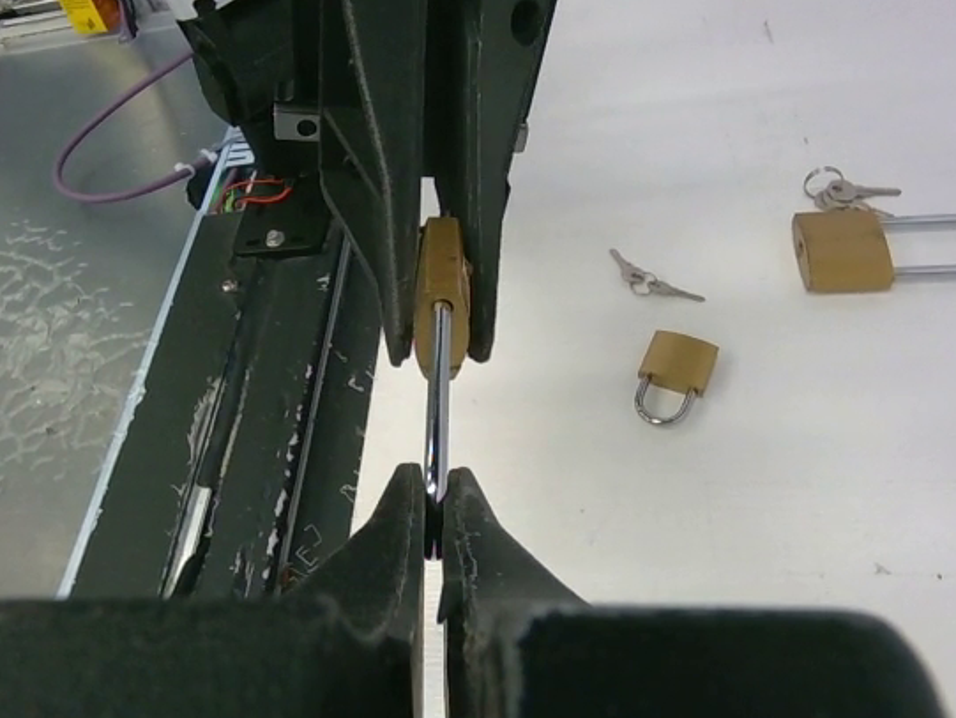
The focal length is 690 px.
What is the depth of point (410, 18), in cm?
15.2
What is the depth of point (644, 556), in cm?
34.9
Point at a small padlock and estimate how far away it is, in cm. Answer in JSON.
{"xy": [679, 372], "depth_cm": 38.5}
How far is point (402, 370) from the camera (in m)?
0.44
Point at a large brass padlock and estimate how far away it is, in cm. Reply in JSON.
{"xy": [868, 250], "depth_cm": 39.9}
